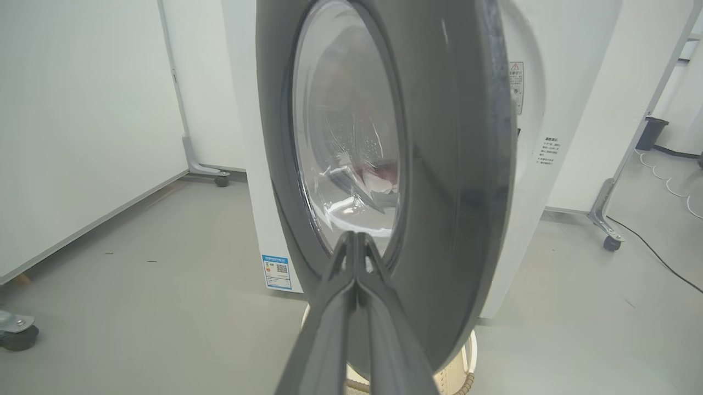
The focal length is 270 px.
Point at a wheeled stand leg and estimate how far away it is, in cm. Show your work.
Position in the image: (611, 243)
Edges: (600, 191), (609, 250)
Span in pixels = sqrt((609 - 600)**2 + (250 - 191)**2) = 60 px
Real span ~ 21.3 cm
Distance = focal length * real span / span in pixels = 270 * 21.3 / 60 = 95.8 cm
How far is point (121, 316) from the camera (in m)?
0.57
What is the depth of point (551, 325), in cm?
61.3
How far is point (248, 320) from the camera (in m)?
0.59
